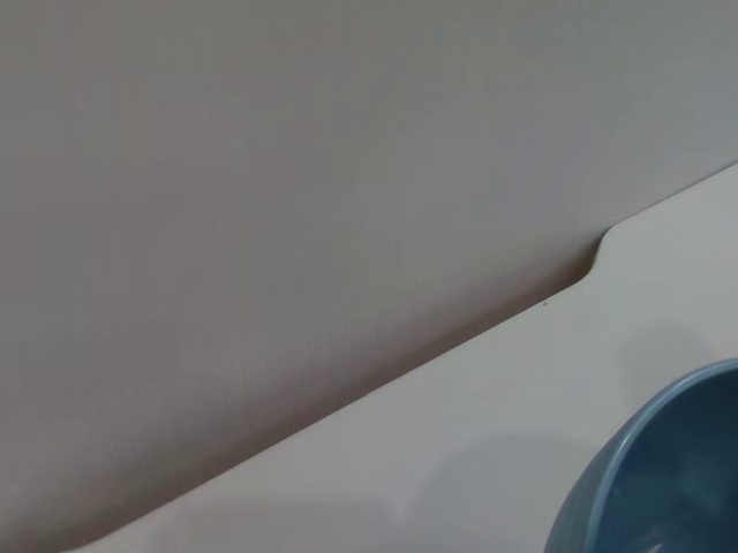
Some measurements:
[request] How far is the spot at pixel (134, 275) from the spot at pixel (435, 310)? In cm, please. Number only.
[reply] 18.9
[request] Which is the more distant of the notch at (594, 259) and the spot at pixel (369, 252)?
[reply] notch at (594, 259)
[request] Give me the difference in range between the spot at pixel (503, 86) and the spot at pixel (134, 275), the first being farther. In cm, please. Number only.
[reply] 4.5
